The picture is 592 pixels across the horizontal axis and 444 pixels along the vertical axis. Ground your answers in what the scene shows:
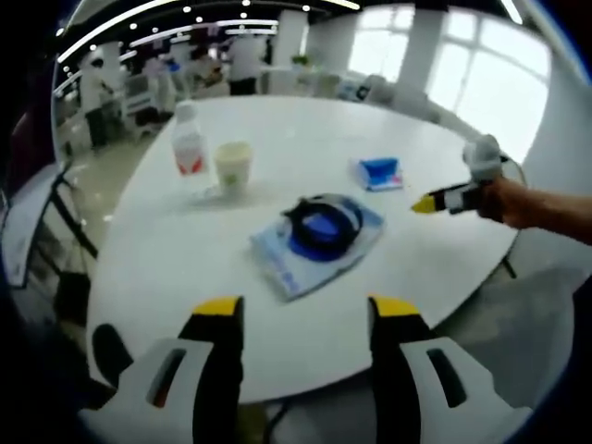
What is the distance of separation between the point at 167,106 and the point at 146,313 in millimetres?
3076

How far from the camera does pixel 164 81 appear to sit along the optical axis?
181.8cm

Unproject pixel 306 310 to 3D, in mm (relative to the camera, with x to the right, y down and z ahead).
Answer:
(4, 111, 218)

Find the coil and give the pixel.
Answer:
[321,222]

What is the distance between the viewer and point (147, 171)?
35.4 cm

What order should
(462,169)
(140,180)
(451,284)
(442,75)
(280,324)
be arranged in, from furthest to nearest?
(442,75)
(462,169)
(140,180)
(451,284)
(280,324)

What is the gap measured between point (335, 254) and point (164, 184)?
1.182 ft

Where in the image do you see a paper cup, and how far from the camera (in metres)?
(231, 166), 0.282 metres

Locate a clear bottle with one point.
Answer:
(189, 148)

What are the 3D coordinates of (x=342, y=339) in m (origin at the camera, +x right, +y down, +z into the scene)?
(0.046, 0.143, 0.195)

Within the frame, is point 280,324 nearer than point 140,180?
Yes

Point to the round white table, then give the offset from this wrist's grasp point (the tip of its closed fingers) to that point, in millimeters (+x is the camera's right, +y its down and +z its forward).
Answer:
(277, 305), offset (-27, 55, 93)

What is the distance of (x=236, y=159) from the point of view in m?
0.28

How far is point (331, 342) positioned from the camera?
7.57 inches

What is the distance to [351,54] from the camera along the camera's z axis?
3.14m

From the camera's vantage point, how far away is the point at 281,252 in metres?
0.26

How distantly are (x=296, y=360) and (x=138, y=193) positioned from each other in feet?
1.36

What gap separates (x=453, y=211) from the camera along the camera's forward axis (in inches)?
9.77

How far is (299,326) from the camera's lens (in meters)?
0.20

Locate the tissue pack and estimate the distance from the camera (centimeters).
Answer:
(378,171), 42.7 centimeters

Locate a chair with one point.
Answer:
[37, 231]

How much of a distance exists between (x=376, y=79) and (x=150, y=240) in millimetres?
3037

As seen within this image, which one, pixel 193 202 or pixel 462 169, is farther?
pixel 462 169
